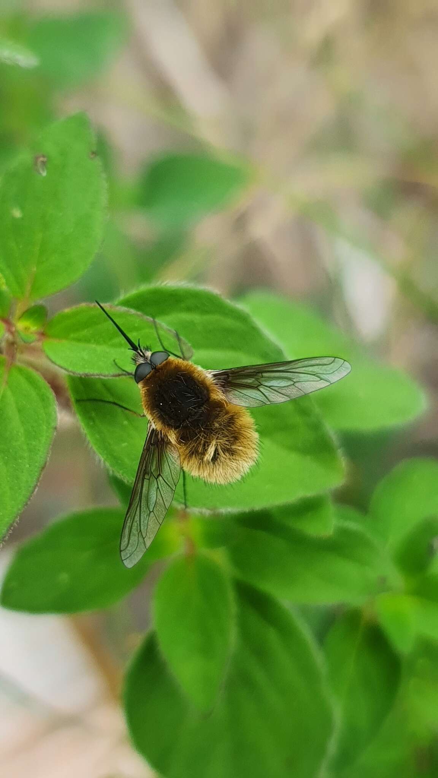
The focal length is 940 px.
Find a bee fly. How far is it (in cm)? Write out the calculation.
Position in the image: (201, 425)
Endpoints: (121, 530), (339, 357)
Size in the image = sqrt((339 - 121)**2 + (530 - 357)**2) = 278 px
Actual size ~ 2.2 cm
Distance from the camera = focal length * actual size / size in the image = 940 * 2.2 / 278 = 7.4 cm
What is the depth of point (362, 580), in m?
0.077
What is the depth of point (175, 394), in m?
0.075
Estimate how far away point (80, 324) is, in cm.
6.9
